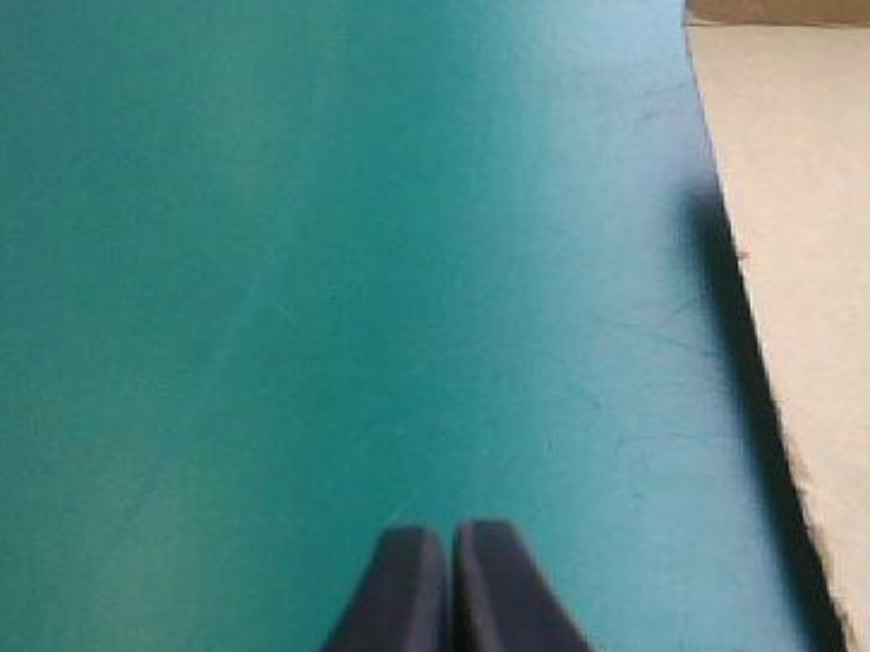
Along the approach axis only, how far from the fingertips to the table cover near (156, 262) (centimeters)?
27.4 centimeters.

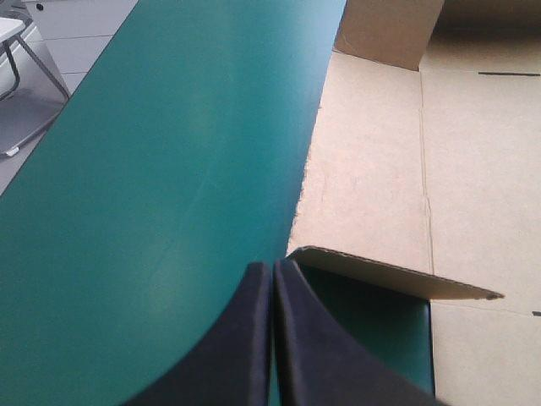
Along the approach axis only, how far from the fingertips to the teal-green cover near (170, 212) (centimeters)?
22.4 centimeters.

